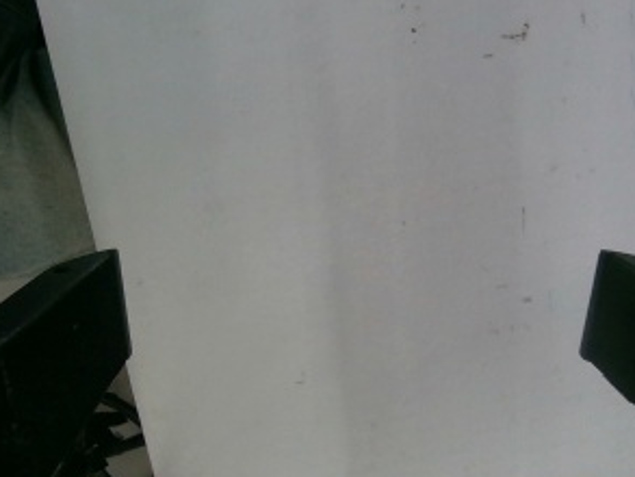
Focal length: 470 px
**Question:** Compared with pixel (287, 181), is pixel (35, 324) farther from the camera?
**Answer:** nope

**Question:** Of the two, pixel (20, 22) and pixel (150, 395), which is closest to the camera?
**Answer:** pixel (150, 395)

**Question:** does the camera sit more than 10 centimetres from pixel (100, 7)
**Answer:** yep

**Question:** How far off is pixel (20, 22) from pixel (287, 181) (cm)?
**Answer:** 28 centimetres

